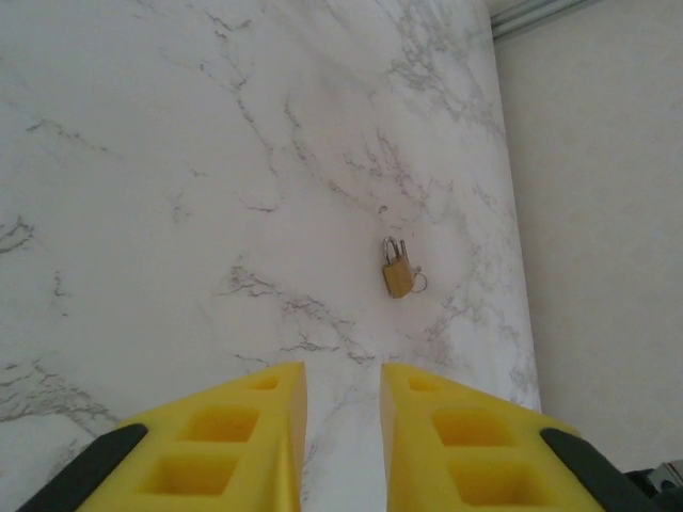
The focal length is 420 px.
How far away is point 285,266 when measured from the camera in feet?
0.709

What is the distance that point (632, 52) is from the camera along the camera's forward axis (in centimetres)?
61.1

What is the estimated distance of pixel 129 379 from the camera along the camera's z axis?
0.477ft

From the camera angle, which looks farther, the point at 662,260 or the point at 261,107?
the point at 662,260

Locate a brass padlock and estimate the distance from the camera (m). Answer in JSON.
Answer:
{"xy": [397, 275], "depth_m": 0.295}

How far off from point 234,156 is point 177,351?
93 mm

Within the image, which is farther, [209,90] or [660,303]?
[660,303]

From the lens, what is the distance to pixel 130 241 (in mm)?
152

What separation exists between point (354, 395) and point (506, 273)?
14.81 inches

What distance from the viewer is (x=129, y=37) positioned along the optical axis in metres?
0.162

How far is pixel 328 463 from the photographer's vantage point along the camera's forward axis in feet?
0.731

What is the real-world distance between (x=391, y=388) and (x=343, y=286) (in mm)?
177

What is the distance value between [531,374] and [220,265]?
1.830ft

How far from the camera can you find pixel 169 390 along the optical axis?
15.6 cm

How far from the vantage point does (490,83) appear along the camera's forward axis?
0.626 metres

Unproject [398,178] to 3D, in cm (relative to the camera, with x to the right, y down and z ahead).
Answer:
(4.7, -6.1, 33.5)

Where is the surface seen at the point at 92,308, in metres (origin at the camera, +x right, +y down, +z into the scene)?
(-0.083, 0.018, 0.139)

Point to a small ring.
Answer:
(418, 283)

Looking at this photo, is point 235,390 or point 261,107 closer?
point 235,390
